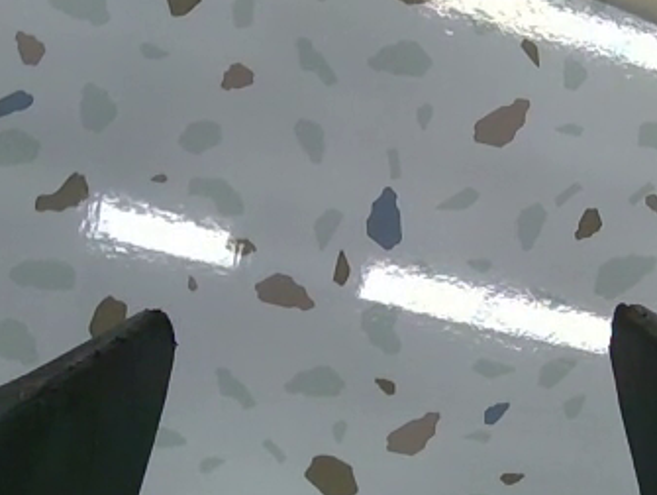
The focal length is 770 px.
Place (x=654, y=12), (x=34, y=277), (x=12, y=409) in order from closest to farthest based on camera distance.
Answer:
1. (x=12, y=409)
2. (x=654, y=12)
3. (x=34, y=277)

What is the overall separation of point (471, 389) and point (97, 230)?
0.473 feet

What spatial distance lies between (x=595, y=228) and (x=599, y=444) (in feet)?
0.280

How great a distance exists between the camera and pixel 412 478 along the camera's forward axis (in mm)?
292

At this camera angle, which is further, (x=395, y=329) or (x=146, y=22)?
(x=395, y=329)

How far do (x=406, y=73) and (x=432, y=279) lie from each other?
0.074 meters

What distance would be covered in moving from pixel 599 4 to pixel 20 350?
0.766ft

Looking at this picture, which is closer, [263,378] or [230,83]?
[230,83]

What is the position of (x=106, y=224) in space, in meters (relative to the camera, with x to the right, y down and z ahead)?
(-0.074, -0.008, 0.272)

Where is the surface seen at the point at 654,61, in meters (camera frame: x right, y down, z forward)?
(0.115, -0.065, 0.254)

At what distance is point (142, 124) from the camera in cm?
26.3

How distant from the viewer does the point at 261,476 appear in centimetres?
29.3

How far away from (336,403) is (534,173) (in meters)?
0.110

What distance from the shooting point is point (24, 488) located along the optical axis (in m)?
0.100

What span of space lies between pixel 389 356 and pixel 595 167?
10.1 centimetres

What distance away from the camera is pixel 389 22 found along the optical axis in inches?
9.98

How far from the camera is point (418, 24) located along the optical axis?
253 millimetres

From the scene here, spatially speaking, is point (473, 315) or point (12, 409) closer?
point (12, 409)

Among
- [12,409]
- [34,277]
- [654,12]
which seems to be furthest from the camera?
[34,277]

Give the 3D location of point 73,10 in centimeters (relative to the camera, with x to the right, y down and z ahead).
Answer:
(-8.2, -7.7, 25.5)

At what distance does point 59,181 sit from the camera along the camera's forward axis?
0.881ft

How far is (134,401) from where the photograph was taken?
135 millimetres

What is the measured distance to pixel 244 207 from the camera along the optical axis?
269mm
